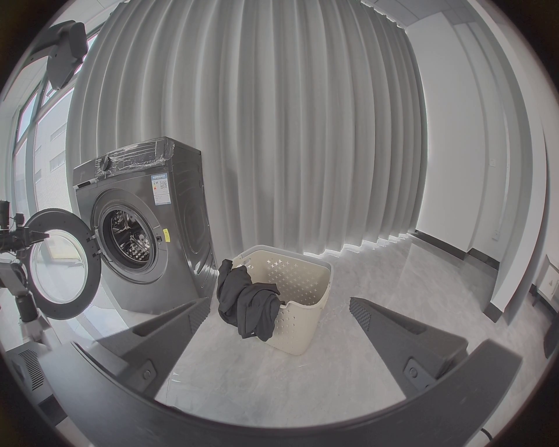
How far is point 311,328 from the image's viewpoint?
1.428 feet

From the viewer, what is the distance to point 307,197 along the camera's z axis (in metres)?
1.05

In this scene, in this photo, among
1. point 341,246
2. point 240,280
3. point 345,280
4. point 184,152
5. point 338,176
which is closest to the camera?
point 240,280

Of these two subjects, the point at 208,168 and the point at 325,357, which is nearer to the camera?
the point at 325,357

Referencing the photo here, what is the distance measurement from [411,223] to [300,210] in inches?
61.98

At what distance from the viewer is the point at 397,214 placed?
137.2 centimetres

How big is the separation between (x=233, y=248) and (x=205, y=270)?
33.2 cm

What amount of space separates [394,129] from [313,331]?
1.67 meters

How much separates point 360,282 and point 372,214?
684mm

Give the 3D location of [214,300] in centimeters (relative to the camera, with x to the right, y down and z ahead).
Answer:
(-38.4, 45.5, 79.0)

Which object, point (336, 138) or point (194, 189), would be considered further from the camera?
point (336, 138)

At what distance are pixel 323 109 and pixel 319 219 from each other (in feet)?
2.67

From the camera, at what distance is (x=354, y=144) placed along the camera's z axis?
1.00 meters

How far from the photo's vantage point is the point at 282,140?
91.2 cm

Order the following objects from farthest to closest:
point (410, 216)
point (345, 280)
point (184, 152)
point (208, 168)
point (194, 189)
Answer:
point (410, 216) > point (345, 280) > point (208, 168) > point (194, 189) > point (184, 152)

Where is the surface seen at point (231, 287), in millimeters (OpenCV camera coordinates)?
(-159, 210, 462)

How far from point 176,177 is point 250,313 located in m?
0.55

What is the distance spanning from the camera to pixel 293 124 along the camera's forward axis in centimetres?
88.6

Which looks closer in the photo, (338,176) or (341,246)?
(338,176)

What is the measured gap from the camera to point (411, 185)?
4.290ft

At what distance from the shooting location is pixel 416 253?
1.19 meters

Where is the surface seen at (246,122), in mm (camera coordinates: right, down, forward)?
(-207, -626, 817)

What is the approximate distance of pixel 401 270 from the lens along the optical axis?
98.1 cm
